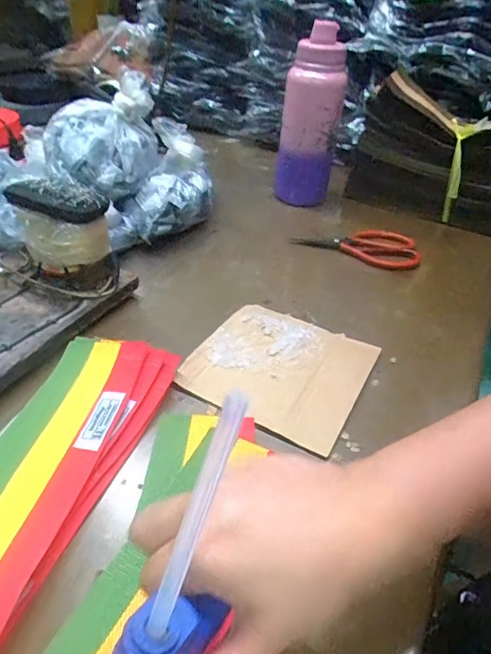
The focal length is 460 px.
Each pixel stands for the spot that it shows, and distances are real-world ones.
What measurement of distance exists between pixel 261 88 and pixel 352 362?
0.75 meters

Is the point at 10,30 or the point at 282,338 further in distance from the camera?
the point at 10,30

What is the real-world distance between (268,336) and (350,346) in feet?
0.29

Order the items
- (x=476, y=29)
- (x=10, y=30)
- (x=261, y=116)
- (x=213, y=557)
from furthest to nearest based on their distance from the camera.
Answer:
(x=10, y=30)
(x=261, y=116)
(x=476, y=29)
(x=213, y=557)

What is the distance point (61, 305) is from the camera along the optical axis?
475 mm

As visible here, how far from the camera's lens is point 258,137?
3.448ft

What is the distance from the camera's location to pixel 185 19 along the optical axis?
3.319 feet

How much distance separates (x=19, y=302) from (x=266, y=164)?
2.389 ft

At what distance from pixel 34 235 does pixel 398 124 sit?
0.57 m

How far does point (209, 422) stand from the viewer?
0.39m

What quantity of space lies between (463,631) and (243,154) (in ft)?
3.27

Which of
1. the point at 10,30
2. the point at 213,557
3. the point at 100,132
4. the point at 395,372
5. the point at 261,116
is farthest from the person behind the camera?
the point at 10,30

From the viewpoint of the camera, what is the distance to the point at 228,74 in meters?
1.03

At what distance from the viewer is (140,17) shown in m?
1.07

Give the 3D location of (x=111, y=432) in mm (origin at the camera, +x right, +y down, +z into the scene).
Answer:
(-104, 83, 361)

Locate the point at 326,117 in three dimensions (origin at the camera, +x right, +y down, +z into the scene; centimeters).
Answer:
(12.5, -32.4, 71.7)

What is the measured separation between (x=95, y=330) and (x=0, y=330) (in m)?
0.10

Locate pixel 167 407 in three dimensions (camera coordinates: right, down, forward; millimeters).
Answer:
(-69, 72, 412)

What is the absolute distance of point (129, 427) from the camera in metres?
0.37

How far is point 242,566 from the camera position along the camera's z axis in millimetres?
189

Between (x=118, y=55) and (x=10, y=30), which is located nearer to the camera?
(x=118, y=55)

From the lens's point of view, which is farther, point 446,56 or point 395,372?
point 446,56

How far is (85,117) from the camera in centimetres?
58.8
